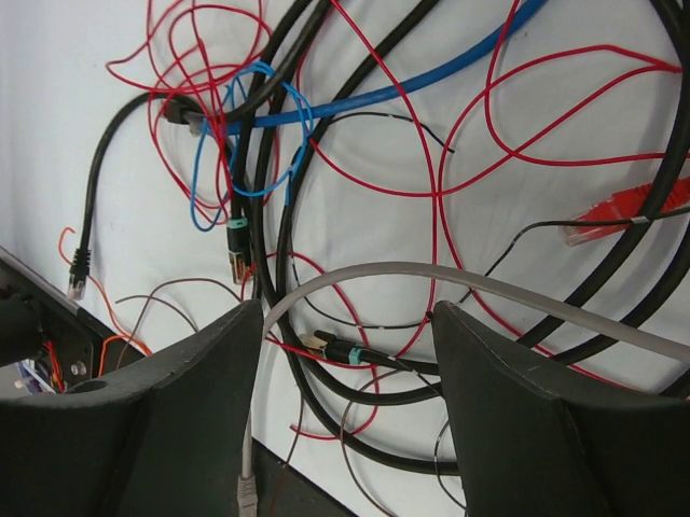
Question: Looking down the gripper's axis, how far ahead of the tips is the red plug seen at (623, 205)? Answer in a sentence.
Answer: Ignoring sideways offset, the red plug seen at (623, 205) is ahead of the fingertips along the gripper's axis by 3.6 cm.

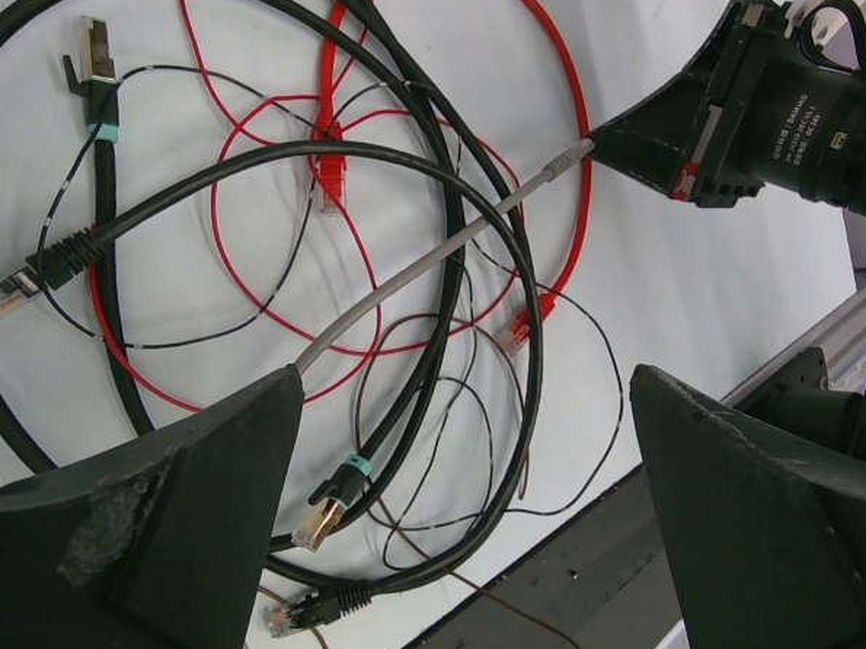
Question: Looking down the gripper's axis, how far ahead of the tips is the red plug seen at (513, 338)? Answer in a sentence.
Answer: Ignoring sideways offset, the red plug seen at (513, 338) is ahead of the fingertips along the gripper's axis by 11.5 cm.

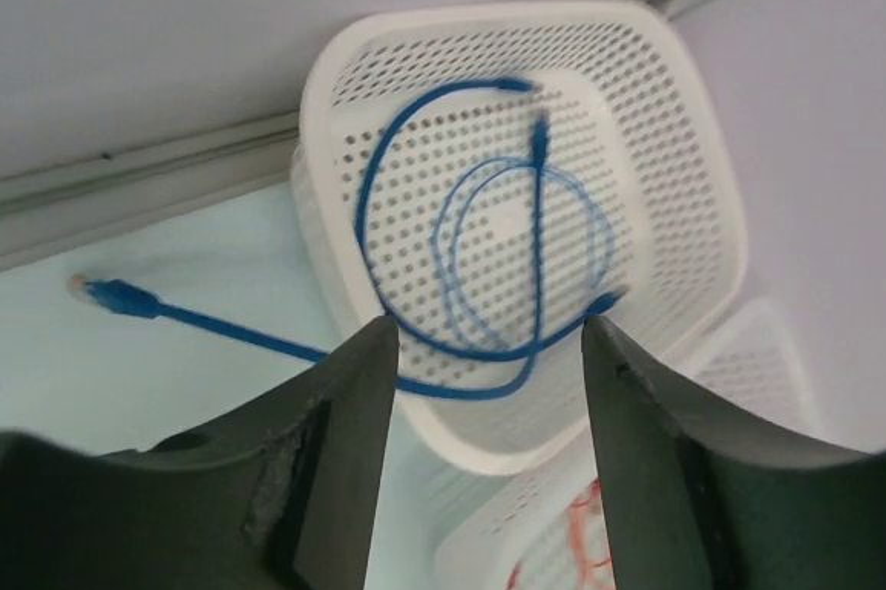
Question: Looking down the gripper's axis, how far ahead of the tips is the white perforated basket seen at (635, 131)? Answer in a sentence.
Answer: Ignoring sideways offset, the white perforated basket seen at (635, 131) is ahead of the fingertips along the gripper's axis by 32.7 cm.

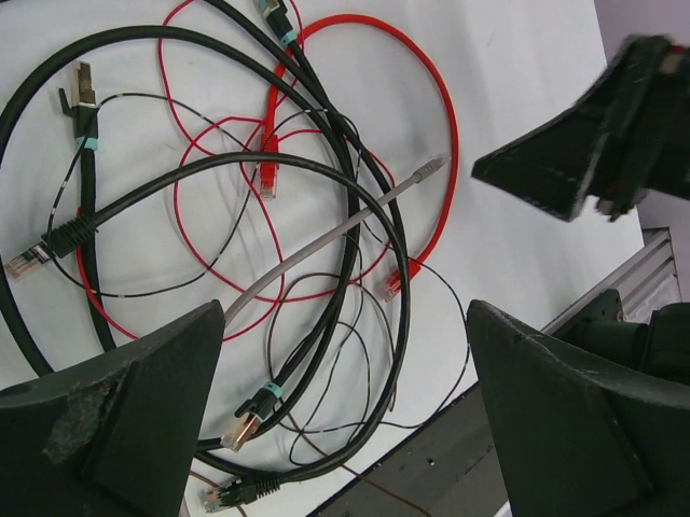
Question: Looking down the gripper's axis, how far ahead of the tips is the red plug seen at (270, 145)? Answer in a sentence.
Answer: Ignoring sideways offset, the red plug seen at (270, 145) is ahead of the fingertips along the gripper's axis by 15.2 cm.

